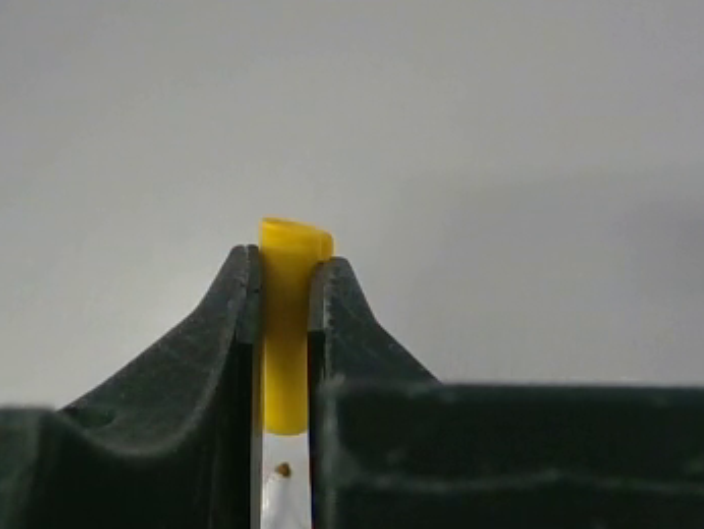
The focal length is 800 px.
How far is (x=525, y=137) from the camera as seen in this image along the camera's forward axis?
0.427 meters

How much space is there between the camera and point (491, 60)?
45.6cm

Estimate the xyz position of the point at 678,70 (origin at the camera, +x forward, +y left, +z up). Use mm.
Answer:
(414, -171, 102)

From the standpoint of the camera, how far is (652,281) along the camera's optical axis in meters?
0.375

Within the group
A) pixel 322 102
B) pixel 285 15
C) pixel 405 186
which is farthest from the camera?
pixel 285 15

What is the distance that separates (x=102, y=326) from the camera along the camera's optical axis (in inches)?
18.40

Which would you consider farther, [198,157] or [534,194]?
[198,157]

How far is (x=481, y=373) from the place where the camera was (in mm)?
384

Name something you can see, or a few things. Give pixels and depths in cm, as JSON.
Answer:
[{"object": "orange-yellow cap", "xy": [291, 306], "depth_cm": 14.5}]

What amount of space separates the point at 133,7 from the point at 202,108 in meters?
0.134

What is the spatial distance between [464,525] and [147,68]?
0.556 m

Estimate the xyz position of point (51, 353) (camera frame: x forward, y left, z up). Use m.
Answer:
(0.472, 0.176, -0.051)

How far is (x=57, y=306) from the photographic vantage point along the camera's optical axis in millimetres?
486

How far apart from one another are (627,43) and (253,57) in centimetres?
23.5

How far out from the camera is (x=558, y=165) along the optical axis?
0.414m

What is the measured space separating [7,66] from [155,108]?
0.166 m

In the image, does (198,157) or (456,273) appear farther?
(198,157)

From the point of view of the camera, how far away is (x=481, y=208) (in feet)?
1.376
